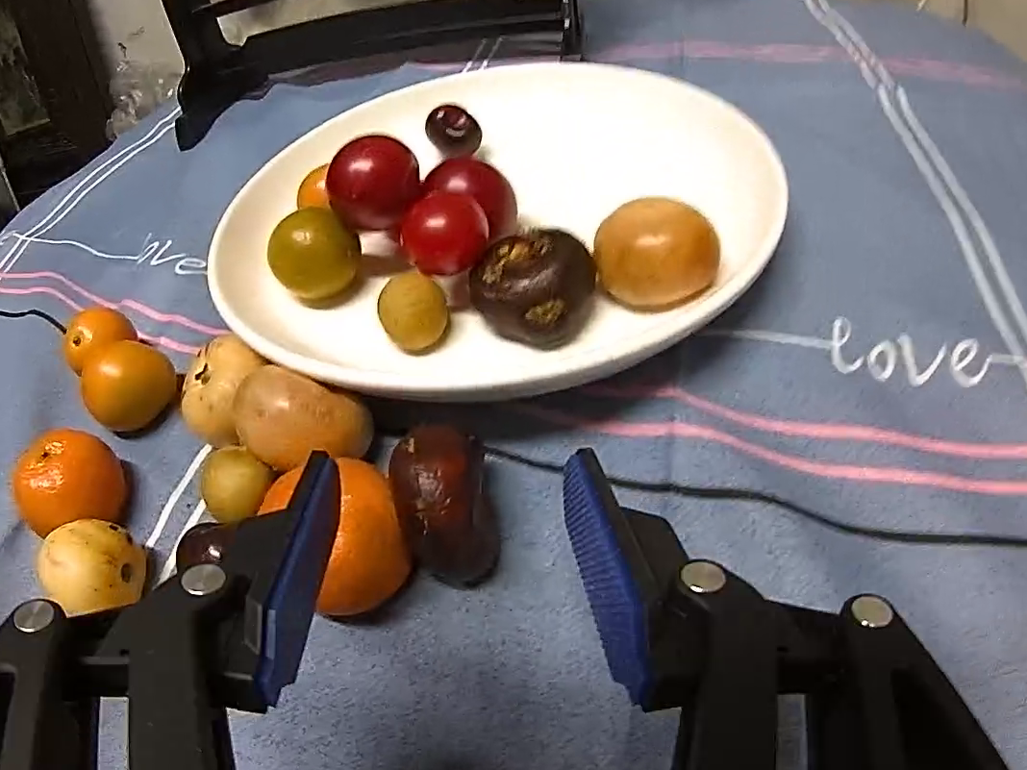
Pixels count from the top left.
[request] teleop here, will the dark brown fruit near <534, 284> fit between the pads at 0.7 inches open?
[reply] no
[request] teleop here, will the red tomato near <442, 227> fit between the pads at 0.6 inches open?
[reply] no
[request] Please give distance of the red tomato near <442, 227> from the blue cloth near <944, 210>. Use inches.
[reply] 9.4 inches
